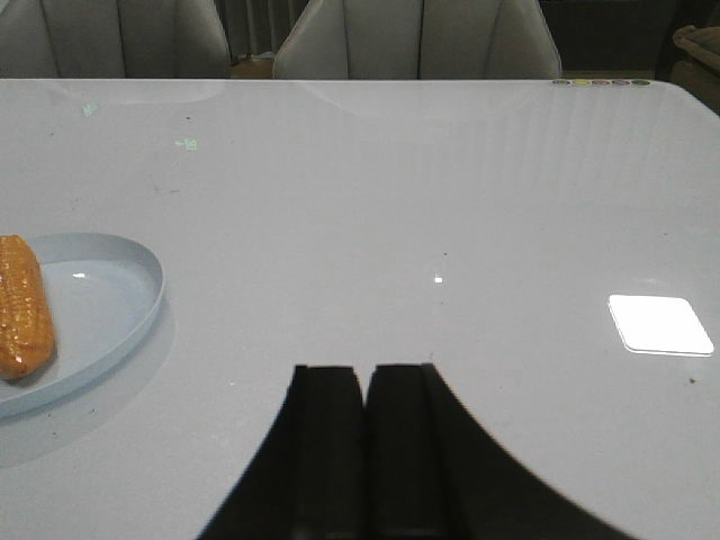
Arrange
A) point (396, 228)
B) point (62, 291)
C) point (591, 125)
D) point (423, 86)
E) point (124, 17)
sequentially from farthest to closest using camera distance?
point (124, 17) > point (423, 86) > point (591, 125) > point (396, 228) > point (62, 291)

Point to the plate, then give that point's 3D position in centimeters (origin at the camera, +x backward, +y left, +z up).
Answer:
(124, 276), at (-43.0, 17.9, -1.5)

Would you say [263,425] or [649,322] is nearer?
[263,425]

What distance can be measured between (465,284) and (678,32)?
155.4 cm

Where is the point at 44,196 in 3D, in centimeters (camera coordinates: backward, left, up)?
(-54.7, 30.5, 5.9)

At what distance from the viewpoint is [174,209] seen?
1.699 ft

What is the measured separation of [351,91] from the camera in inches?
32.05

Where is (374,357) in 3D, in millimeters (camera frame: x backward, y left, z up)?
(-348, -11, -63)

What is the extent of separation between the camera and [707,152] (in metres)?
0.599

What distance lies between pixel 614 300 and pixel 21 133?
0.697m

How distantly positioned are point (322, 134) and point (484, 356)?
407 mm

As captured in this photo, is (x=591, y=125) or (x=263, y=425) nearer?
(x=263, y=425)

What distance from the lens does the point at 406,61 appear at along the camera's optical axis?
1.019 meters

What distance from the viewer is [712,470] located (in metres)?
0.276

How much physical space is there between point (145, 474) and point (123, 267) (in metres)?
0.201

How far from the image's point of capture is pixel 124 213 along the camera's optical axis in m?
0.514

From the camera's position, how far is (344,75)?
1.010 m

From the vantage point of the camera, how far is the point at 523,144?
2.071 feet

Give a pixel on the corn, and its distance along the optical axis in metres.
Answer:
(23,309), 0.341 metres
